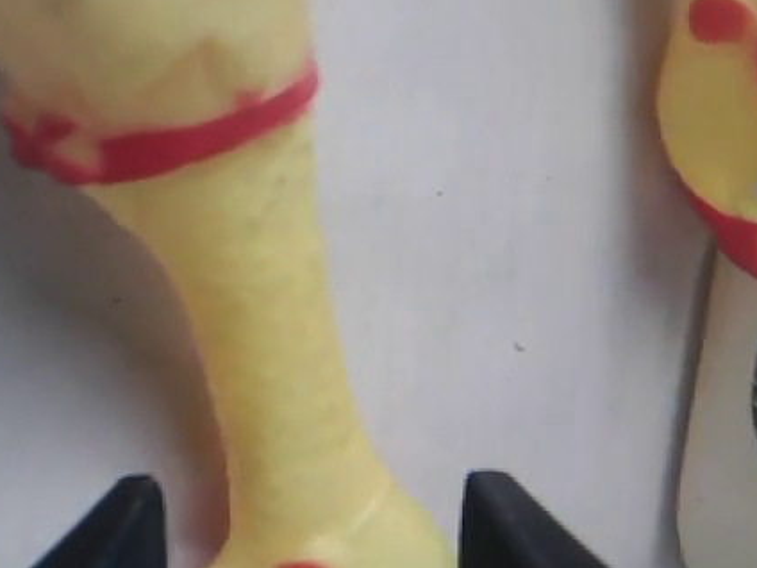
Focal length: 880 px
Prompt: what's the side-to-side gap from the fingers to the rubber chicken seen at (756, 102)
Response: Right by 106 millimetres.

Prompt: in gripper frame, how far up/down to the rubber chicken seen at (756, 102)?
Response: Up by 43 millimetres.

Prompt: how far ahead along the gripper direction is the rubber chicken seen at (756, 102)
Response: 111 millimetres.

